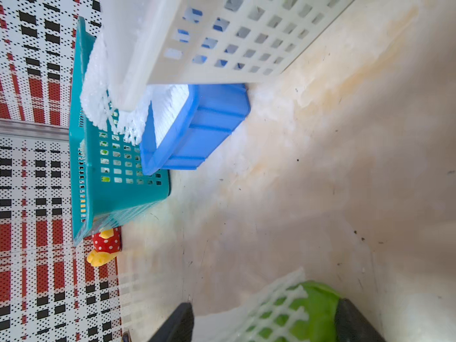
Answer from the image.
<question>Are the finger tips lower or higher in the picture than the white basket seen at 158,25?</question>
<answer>Lower.</answer>
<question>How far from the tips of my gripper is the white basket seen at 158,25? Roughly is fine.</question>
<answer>11 centimeters.</answer>
